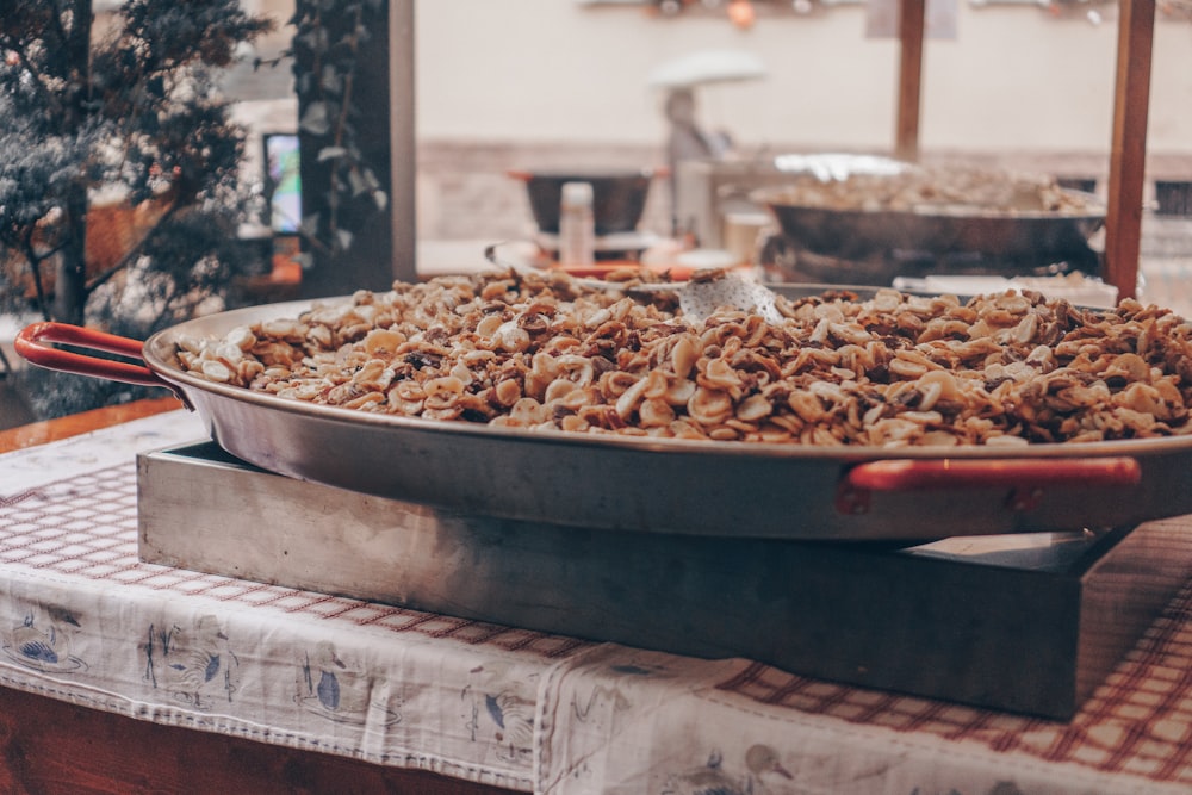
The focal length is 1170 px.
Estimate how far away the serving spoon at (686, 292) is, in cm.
133.7
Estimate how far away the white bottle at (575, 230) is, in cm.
346.5
